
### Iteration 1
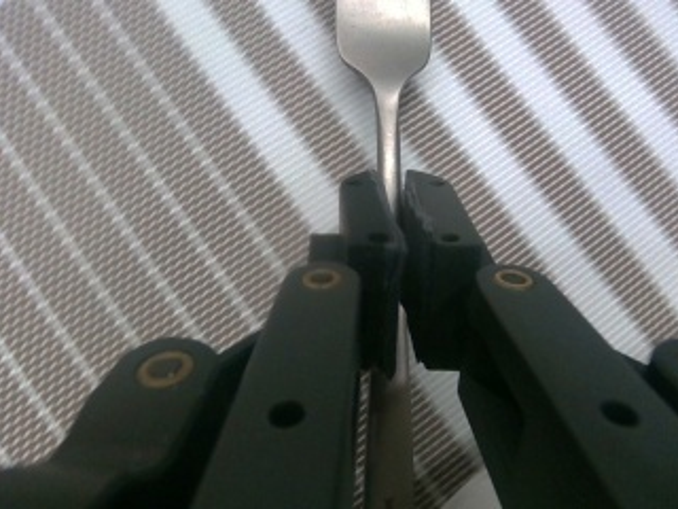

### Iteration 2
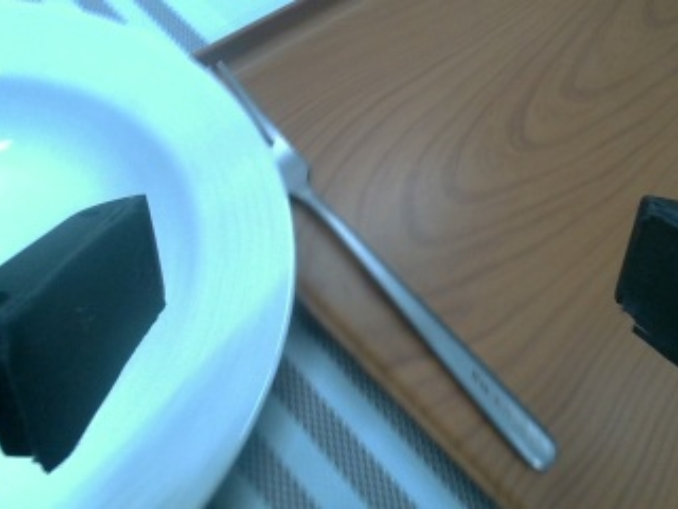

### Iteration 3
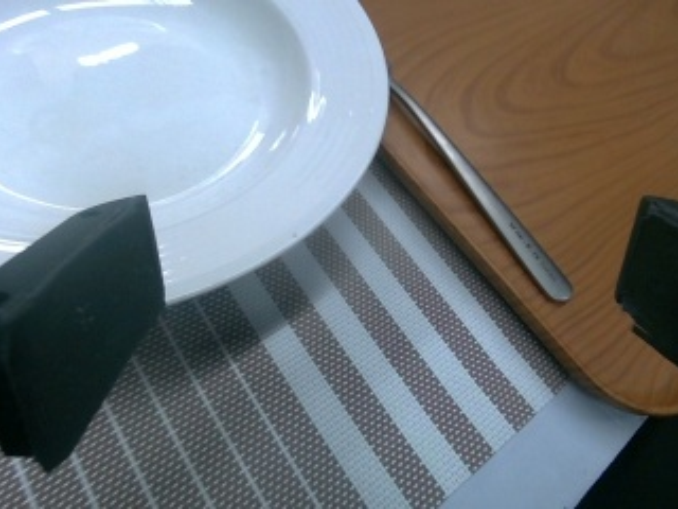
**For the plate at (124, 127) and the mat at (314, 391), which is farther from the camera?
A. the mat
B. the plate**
B

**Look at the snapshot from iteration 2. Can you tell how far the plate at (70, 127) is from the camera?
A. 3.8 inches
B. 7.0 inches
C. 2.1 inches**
B

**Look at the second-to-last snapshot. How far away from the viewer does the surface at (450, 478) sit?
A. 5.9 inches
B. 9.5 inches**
A

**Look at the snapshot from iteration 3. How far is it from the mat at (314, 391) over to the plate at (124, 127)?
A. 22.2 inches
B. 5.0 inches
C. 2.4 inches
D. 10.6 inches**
B

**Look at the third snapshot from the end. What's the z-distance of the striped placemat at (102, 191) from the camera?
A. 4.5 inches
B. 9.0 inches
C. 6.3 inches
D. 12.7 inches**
A

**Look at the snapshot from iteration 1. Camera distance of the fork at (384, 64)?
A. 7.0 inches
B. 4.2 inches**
B

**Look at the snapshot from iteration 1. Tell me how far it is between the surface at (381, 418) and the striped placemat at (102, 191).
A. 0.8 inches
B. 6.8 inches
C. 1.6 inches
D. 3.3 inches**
D

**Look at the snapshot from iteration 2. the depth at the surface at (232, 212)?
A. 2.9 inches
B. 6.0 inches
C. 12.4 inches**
B

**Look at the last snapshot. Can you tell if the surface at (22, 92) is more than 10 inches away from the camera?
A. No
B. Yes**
A

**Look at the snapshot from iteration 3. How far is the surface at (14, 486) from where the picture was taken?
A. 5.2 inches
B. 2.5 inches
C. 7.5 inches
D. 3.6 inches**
A

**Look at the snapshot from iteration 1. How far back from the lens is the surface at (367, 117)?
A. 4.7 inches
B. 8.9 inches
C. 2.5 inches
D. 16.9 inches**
A

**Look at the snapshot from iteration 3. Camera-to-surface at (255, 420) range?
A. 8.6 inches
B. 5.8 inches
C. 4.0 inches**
B

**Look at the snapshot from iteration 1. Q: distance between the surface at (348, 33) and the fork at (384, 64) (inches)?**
0.4 inches

